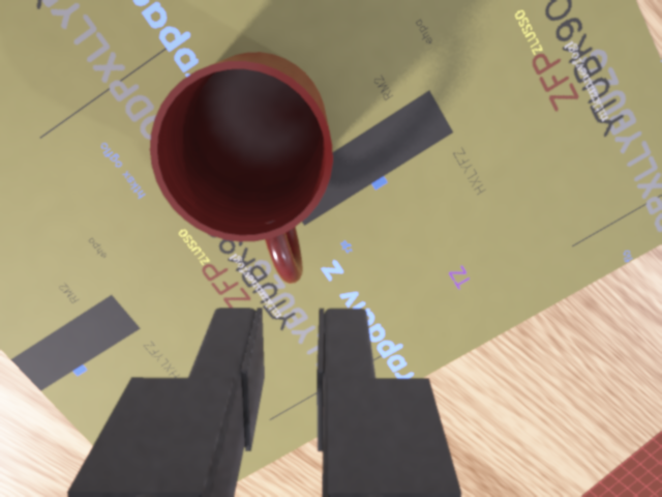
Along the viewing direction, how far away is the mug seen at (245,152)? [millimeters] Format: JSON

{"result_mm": 339}

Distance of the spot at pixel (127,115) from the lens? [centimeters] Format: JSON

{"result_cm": 33.4}

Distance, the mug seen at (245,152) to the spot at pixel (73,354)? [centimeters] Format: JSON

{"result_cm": 17.0}

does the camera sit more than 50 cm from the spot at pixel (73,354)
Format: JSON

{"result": false}

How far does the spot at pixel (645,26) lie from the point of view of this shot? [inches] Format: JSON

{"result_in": 12.9}

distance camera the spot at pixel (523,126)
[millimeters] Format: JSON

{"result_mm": 344}

